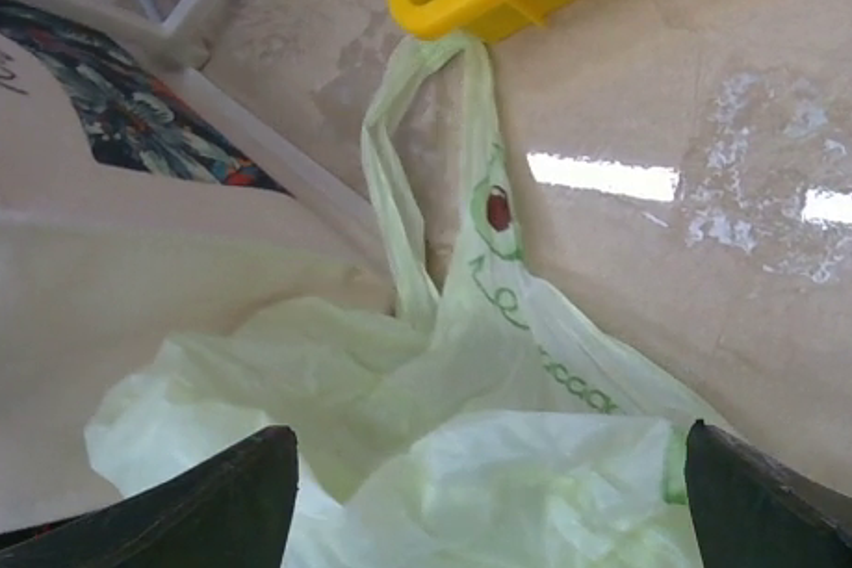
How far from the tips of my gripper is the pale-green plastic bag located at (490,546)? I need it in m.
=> roughly 0.087m
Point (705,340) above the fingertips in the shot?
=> yes
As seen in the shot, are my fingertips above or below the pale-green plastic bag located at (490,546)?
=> above
